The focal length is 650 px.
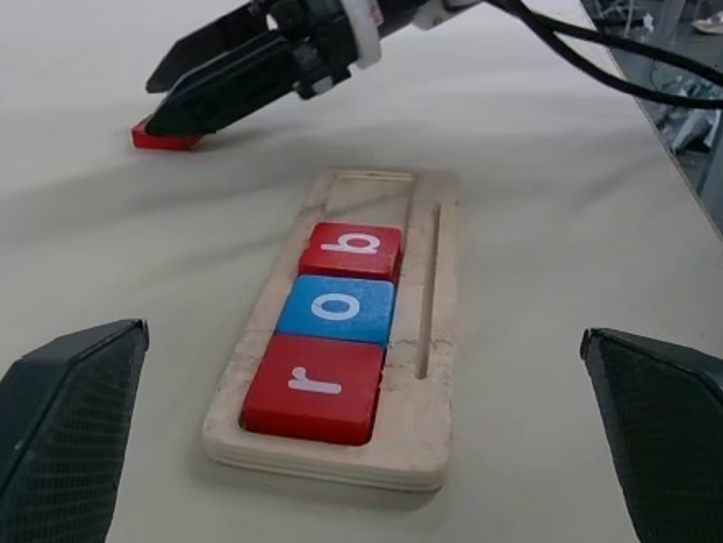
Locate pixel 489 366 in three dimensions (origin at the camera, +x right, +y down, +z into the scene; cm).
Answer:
(3.7, 2.8, 18.9)

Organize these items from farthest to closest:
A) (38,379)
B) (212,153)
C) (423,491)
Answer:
(212,153)
(423,491)
(38,379)

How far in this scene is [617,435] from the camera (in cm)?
9.3

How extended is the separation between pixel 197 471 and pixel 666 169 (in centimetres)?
25.2

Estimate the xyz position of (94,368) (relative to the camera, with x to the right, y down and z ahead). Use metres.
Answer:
(-0.033, 0.012, 0.077)

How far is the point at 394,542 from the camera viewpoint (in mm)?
137

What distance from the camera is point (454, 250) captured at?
0.720 ft

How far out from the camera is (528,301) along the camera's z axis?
21.6cm

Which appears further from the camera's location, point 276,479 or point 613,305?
point 613,305

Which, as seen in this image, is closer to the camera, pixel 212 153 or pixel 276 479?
pixel 276 479

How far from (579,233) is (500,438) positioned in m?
0.117

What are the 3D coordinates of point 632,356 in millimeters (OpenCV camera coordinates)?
(37, 12, 91)

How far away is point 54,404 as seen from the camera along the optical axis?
6.6 cm

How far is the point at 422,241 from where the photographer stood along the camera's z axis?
0.736 feet

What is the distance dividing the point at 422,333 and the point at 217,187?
13.8 centimetres

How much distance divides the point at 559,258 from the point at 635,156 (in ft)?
0.353

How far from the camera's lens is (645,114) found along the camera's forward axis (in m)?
0.364

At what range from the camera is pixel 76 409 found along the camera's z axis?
70 millimetres

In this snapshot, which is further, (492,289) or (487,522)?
(492,289)

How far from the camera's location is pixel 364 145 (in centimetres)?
31.5

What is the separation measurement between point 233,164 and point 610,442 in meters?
0.235

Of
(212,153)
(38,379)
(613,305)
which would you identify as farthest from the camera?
(212,153)

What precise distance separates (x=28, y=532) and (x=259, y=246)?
18.8 centimetres
